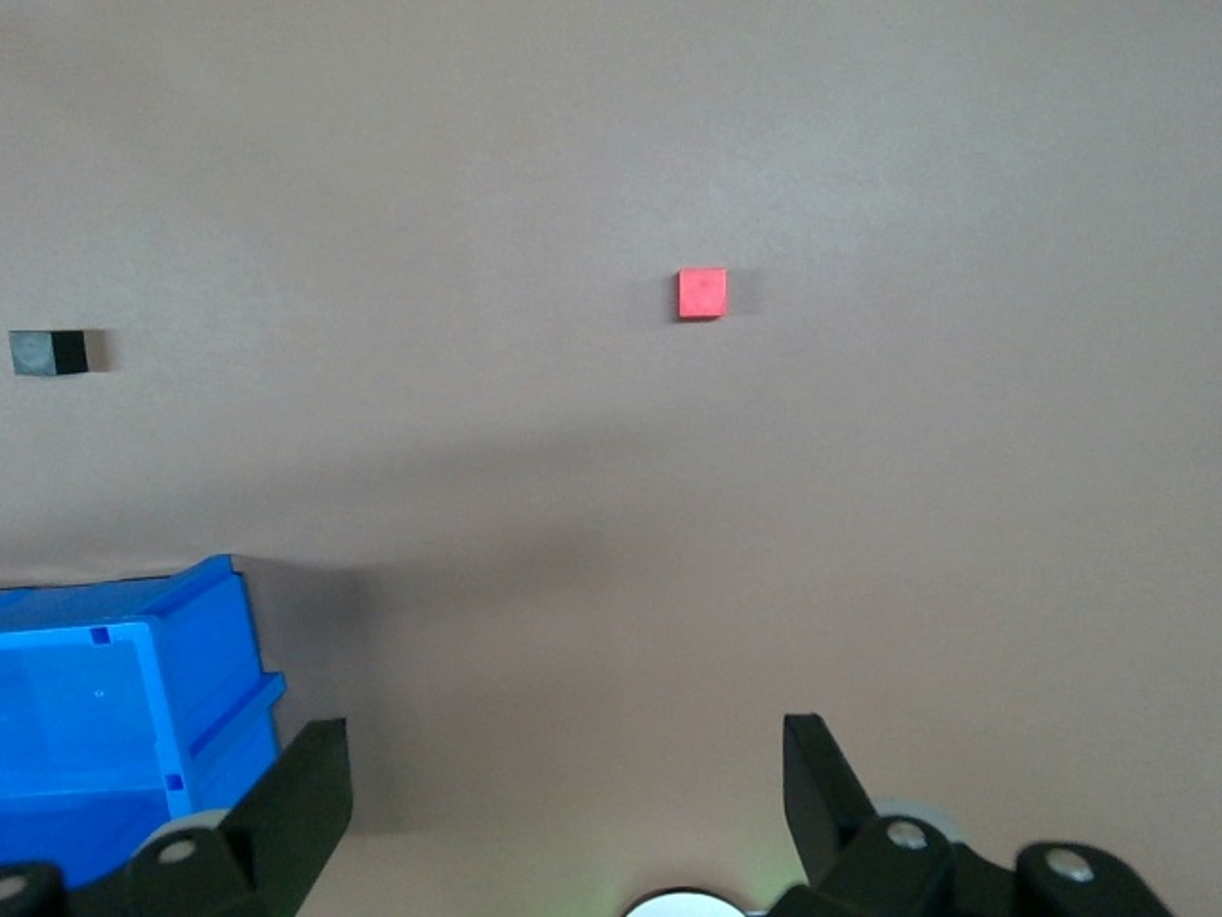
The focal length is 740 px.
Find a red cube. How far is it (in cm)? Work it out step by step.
Pixel: (701, 293)
Opposite edges: (674, 295), (728, 295)
Apparent span = 728 - 674 = 54 px
Physical span ~ 4.0 cm
Distance = focal length * physical span / apparent span = 740 * 4.0 / 54 = 54.8 cm
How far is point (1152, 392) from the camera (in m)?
0.574
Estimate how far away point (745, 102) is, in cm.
55.0
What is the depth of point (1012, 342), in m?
0.573
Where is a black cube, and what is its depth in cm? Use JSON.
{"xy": [48, 352], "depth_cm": 59.7}
